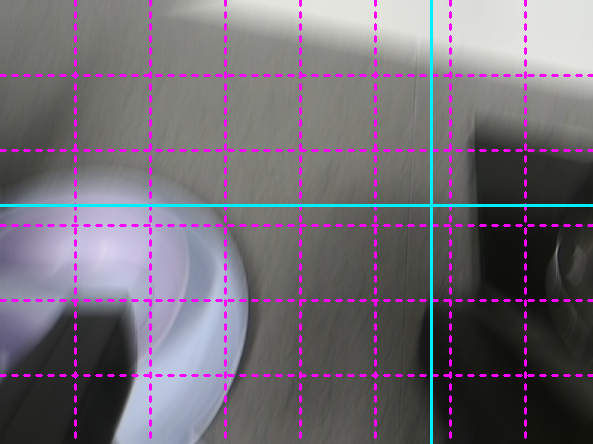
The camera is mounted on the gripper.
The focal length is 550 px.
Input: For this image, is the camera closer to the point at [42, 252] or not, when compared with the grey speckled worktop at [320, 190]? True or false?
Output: true
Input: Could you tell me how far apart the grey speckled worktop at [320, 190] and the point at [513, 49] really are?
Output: 28.9 centimeters
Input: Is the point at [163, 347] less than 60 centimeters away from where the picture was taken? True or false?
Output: true
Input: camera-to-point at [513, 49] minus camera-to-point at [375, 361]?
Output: 19.3 centimeters
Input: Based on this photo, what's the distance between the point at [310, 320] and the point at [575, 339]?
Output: 20.3 centimeters
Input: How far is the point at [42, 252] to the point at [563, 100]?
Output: 53.8 centimeters
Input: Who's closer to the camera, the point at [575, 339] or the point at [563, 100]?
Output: the point at [575, 339]
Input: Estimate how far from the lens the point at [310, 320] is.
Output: 41.8 centimeters
